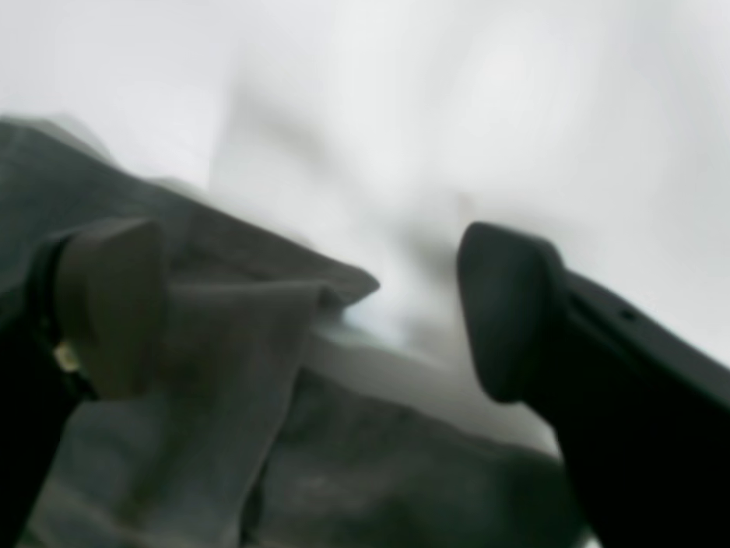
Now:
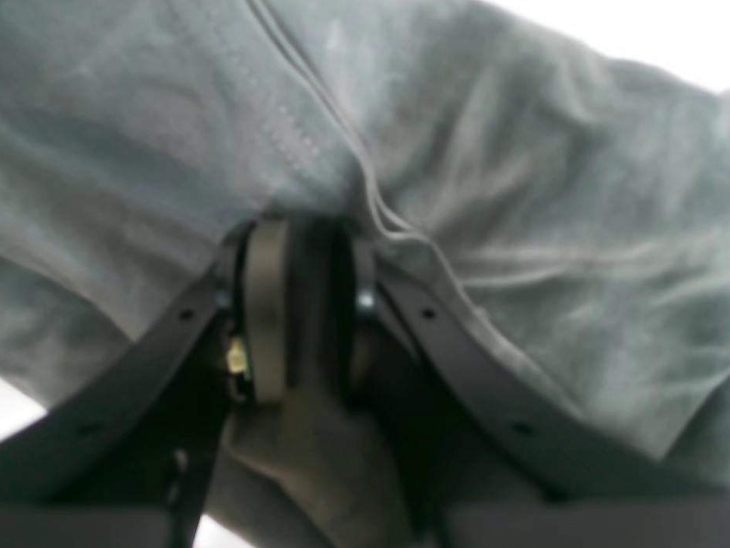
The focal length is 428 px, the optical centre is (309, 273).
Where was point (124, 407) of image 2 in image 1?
on the gripper
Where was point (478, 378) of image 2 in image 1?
on the gripper
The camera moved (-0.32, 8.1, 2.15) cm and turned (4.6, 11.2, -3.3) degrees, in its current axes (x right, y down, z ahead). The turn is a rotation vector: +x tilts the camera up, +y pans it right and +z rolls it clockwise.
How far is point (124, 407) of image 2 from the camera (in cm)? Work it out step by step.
Match in image 1: it moves with the camera, so can't triangulate
Estimated depth ≈ 6.1 cm
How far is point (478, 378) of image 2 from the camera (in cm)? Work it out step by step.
Match in image 1: it moves with the camera, so can't triangulate
Estimated depth ≈ 6.7 cm
